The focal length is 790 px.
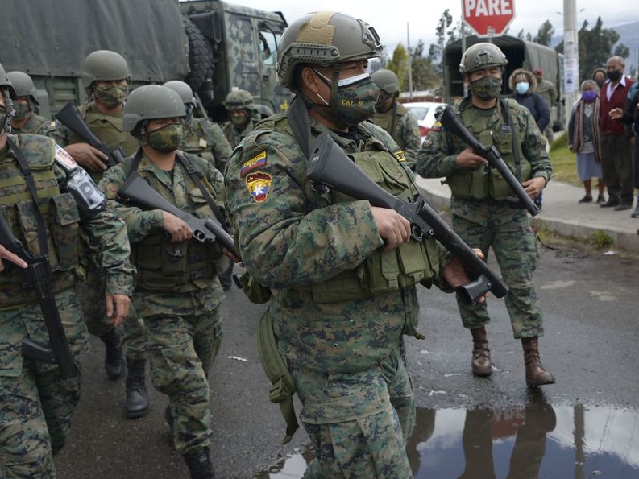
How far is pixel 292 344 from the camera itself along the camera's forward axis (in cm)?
268

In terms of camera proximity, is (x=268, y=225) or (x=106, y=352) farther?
(x=106, y=352)

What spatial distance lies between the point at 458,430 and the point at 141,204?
79.6 inches

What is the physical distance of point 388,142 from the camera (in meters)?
2.88

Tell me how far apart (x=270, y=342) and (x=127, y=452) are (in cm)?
186

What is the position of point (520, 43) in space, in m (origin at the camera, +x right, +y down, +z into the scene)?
(5.10, -5.00, 19.96)

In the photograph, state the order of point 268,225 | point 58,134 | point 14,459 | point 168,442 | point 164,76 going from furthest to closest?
1. point 164,76
2. point 58,134
3. point 168,442
4. point 14,459
5. point 268,225

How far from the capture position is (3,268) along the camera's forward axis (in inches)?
115

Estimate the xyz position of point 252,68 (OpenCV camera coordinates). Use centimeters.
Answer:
(-111, -285, 1314)

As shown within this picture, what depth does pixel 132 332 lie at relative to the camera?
14.0ft

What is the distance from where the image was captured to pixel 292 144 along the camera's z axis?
8.42 ft

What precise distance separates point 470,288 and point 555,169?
12.0 metres

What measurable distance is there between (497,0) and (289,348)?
9940mm

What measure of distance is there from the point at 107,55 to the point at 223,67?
7.75 meters

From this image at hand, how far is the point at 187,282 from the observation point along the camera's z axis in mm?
3845

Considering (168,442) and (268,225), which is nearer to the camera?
(268,225)

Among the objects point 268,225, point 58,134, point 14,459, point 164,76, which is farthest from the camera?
point 164,76

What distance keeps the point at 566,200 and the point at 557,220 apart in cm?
174

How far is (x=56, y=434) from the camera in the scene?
3225 mm

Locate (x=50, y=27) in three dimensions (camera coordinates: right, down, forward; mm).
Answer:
(-3136, -2472, 9294)

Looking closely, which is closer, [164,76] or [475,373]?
[475,373]

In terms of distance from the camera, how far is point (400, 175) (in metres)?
2.67

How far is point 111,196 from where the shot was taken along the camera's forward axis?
401 centimetres
